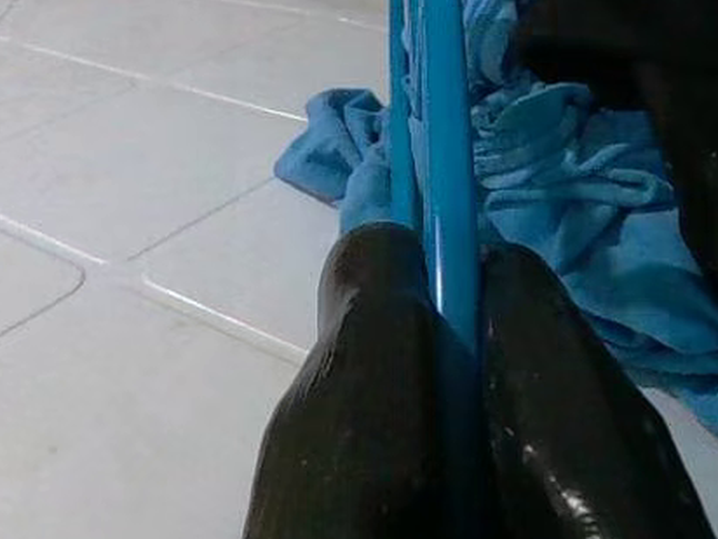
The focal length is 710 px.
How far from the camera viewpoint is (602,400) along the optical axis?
0.205ft

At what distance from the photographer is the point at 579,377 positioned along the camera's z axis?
0.211 feet

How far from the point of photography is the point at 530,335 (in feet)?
0.229

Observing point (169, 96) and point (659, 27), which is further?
point (169, 96)

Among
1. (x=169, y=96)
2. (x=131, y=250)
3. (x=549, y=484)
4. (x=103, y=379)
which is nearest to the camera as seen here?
(x=549, y=484)

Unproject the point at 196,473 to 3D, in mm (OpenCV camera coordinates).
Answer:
(-37, 47, 166)

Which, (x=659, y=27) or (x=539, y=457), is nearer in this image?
(x=539, y=457)

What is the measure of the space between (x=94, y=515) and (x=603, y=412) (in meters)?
0.131

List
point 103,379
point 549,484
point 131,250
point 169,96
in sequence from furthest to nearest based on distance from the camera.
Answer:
point 169,96, point 131,250, point 103,379, point 549,484

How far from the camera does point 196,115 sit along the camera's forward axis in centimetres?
31.3

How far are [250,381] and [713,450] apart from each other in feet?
0.373

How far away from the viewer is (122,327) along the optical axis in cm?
20.6

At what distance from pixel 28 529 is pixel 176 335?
0.062 metres

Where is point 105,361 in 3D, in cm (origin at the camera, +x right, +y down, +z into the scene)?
(-6.8, 2.5, 19.5)

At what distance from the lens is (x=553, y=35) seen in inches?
7.06

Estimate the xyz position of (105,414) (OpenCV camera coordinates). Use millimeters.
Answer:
(-63, 36, 180)

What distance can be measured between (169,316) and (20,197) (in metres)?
0.097

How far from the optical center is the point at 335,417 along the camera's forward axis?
0.061m

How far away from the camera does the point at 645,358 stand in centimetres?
16.1

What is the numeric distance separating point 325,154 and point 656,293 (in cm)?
12.5

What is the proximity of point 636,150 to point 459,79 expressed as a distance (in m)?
0.096

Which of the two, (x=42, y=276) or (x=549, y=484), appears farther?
(x=42, y=276)

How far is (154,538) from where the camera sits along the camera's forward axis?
153 mm
